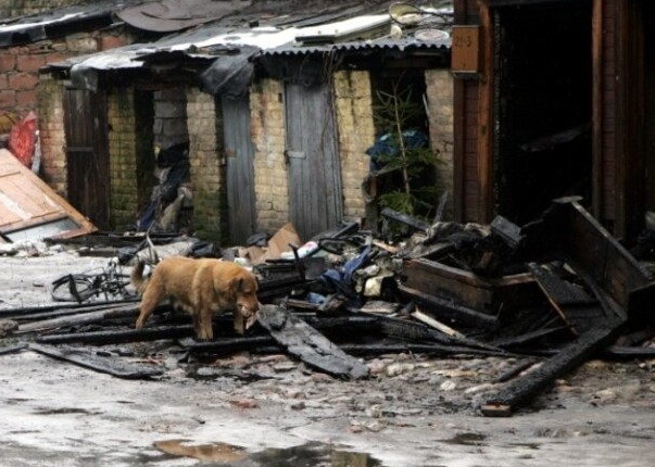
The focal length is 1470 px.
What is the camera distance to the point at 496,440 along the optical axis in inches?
351

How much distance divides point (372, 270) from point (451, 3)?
700 cm

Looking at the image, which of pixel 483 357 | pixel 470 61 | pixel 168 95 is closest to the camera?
pixel 483 357

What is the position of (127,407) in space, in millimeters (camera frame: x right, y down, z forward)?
(-1394, 1216, 10260)

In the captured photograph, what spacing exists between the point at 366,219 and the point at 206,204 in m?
3.44

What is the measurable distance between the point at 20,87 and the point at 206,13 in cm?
348

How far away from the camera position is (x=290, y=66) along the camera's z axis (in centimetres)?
1913

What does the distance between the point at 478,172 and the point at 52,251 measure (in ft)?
26.0

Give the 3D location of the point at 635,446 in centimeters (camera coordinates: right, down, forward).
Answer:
(181, 125, 860)

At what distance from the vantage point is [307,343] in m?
12.0

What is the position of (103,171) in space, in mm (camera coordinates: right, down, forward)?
(-3440, -960, 22619)

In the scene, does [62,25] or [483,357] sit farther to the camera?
[62,25]

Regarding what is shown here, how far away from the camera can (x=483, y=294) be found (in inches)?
482

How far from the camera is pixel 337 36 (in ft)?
59.7

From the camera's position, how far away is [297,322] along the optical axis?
40.9ft

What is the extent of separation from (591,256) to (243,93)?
319 inches

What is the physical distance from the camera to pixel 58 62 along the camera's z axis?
22217mm

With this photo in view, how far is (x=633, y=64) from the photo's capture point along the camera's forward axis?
13.6 metres

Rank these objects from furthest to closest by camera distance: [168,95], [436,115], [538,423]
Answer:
[168,95] > [436,115] > [538,423]

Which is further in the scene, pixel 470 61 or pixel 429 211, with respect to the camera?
pixel 429 211

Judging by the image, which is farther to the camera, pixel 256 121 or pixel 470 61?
pixel 256 121

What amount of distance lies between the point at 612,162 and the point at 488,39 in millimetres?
1862

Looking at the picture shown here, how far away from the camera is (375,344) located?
12232mm
